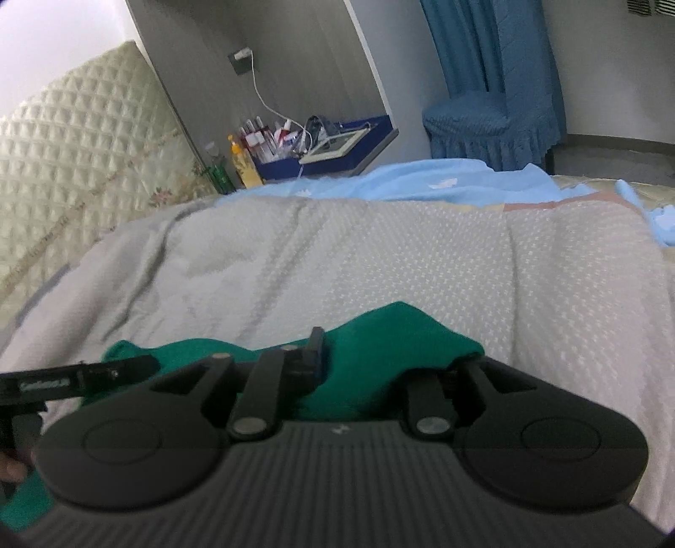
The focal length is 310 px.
> Checking: how far is pixel (560, 54) from pixel (439, 91)?
[A] 405 mm
[B] 815 mm
[C] 201 mm
[B] 815 mm
> Which one is less deep in the scene, pixel (134, 179) or pixel (560, 54)?
[A] pixel (560, 54)
[B] pixel (134, 179)
[B] pixel (134, 179)
> Give the depth of pixel (439, 91) relative to the camera.
[A] 2339 mm
[B] 967 mm
[C] 1504 mm
[C] 1504 mm
> Looking at this photo, what's the depth of pixel (170, 166)?
[A] 869 mm
[B] 462 mm
[C] 1632 mm
[D] 246 mm
[A] 869 mm
> Estimate how far pixel (134, 179) lies from pixel (486, 49) in the physical scene.
[A] 1837 mm
[B] 3165 mm
[A] 1837 mm
